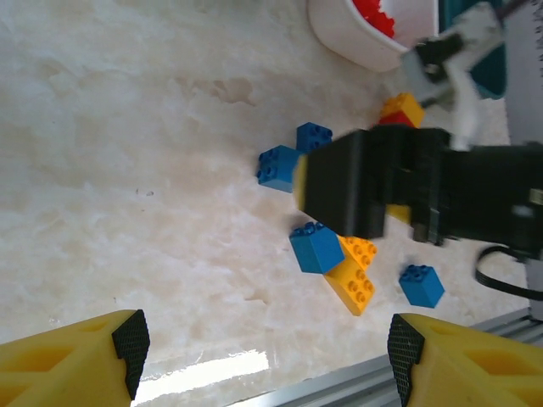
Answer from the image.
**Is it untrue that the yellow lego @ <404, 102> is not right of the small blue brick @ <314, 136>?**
Yes

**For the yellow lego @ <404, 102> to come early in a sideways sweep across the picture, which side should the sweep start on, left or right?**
Right

